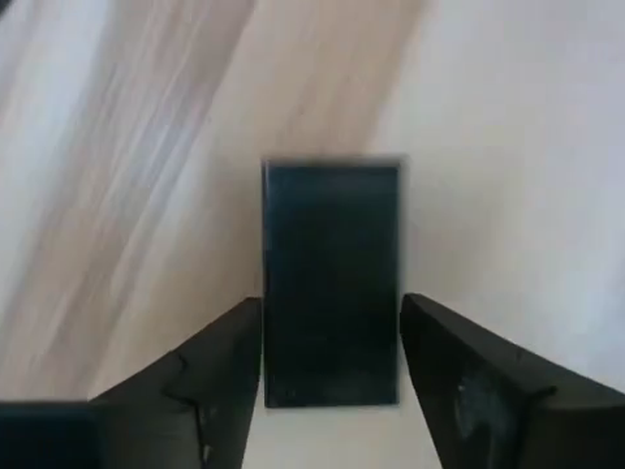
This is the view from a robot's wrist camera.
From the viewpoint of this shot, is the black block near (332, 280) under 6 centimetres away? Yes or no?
No
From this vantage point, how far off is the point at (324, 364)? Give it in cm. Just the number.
10.4
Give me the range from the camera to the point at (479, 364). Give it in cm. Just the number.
7.1
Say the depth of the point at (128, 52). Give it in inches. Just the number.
4.2
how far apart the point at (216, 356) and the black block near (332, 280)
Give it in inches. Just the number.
1.6
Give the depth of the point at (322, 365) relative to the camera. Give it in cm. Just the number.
10.4
